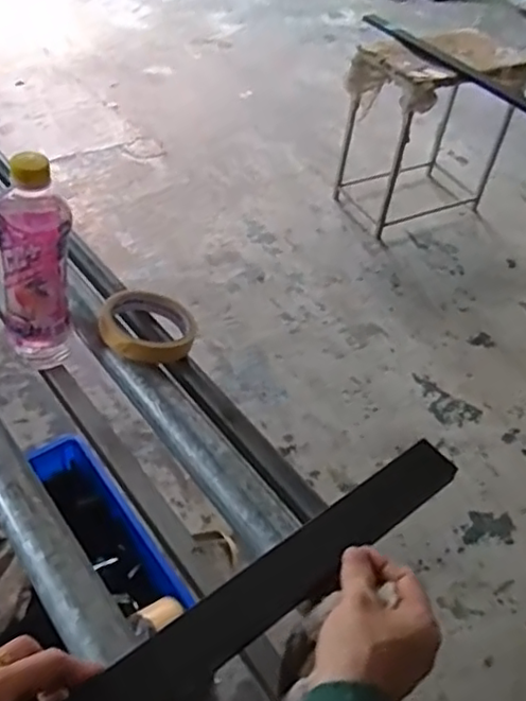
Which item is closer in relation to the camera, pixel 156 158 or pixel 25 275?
pixel 25 275

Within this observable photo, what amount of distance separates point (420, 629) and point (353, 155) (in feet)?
8.273

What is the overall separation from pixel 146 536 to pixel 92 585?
1.002 meters

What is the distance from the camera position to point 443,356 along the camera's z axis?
2067 mm

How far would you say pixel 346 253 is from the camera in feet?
7.775

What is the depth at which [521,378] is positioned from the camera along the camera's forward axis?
2.053m

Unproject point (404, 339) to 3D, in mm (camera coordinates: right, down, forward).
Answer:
(450, -36, 2102)

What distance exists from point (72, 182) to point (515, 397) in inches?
70.61

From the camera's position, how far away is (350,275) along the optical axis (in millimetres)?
2292

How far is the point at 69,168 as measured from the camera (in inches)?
102.05

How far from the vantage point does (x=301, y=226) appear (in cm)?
248.2

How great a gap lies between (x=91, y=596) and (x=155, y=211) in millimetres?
2134

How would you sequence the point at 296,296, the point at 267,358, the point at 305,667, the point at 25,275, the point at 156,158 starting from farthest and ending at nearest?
the point at 156,158, the point at 296,296, the point at 267,358, the point at 25,275, the point at 305,667

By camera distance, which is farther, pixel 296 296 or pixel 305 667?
pixel 296 296

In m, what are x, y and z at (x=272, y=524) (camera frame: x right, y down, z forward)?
(0.007, 0.132, 0.505)

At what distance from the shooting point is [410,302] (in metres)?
2.255

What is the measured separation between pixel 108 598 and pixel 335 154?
2521mm

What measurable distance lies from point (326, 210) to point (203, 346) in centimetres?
94.5

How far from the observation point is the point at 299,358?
6.574ft

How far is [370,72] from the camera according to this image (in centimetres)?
225.9

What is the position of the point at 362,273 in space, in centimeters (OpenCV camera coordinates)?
(34.7, -27.3, 229.9)

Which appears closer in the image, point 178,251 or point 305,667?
point 305,667

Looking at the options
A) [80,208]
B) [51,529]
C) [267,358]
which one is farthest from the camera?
[80,208]
